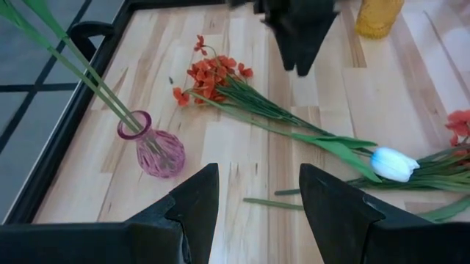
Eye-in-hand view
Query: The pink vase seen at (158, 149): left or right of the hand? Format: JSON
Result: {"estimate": "left"}
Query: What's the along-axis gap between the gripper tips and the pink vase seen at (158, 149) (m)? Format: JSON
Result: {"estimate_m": 0.17}
